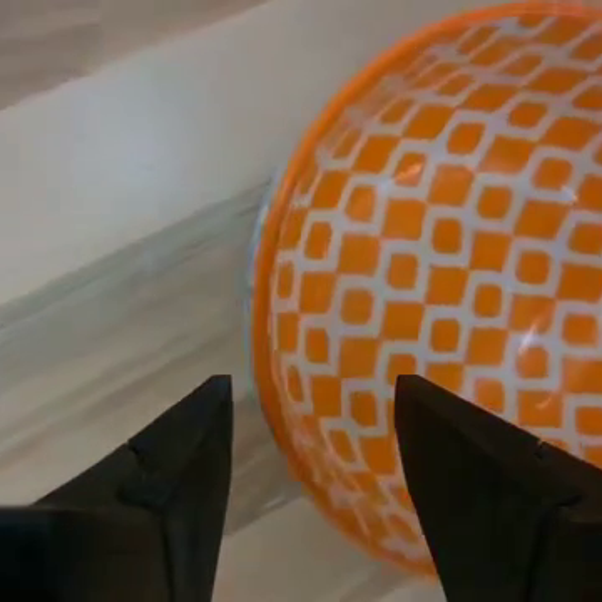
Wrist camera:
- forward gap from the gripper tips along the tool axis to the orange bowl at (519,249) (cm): 5.9
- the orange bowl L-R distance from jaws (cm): 6.4 right
